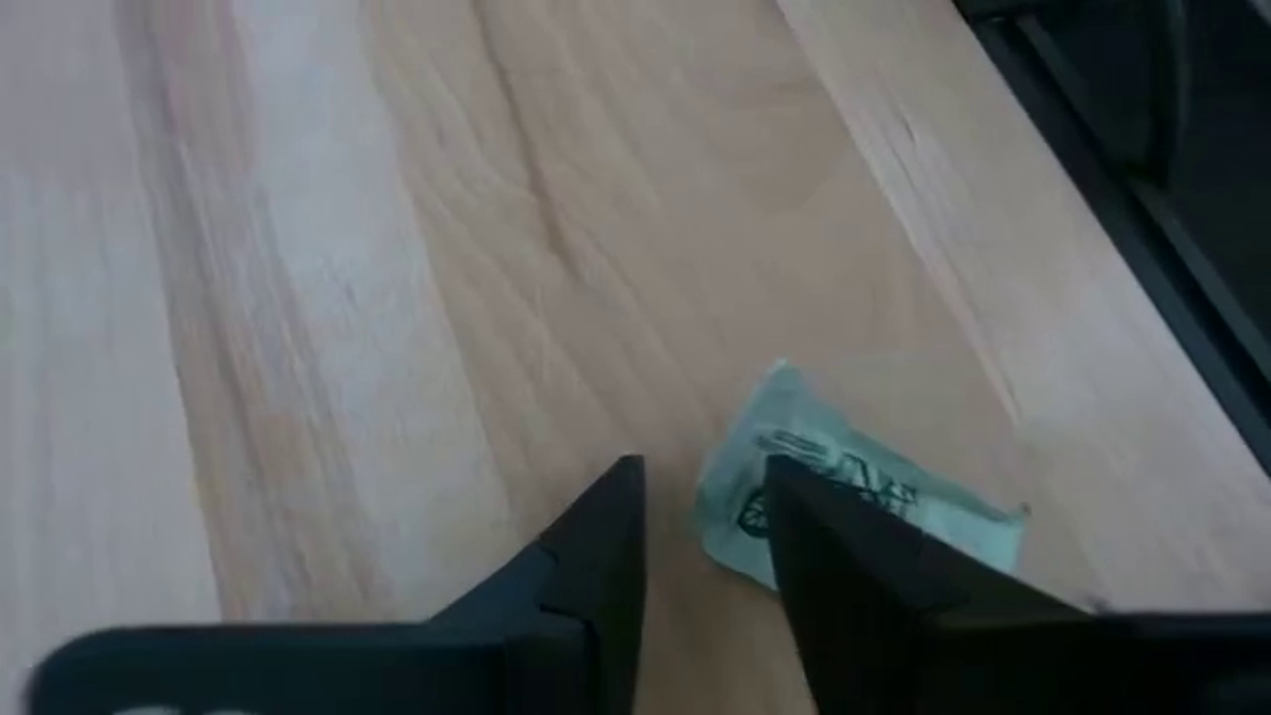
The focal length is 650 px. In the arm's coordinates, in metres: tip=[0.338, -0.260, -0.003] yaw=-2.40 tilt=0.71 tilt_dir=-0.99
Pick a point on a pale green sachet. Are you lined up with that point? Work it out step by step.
Pale green sachet: pixel (787, 424)
Spot straight below the gripper: (700, 476)
Error right in the picture ~ 0.015 m
Error up in the picture ~ 0.009 m
Picture right, in the arm's axes = (cos(yaw), sin(yaw)) = (cos(-2.40), sin(-2.40)) = (-0.737, -0.675)
Picture up, in the arm's axes = (-sin(yaw), cos(yaw)) = (0.675, -0.737)
Move = error right * picture right + error up * picture up = 0.015 * (-0.737, -0.675) + 0.009 * (0.675, -0.737) = (-0.005, -0.017) m
Goal = tip + move = (0.338, -0.260) + (-0.005, -0.017) = (0.333, -0.277) m
Distance to move = sqrt((-0.005)**2 + (-0.017)**2) = 0.018 m
Lined up (within 0.02 m)? 0.018 < 0.02, so yes
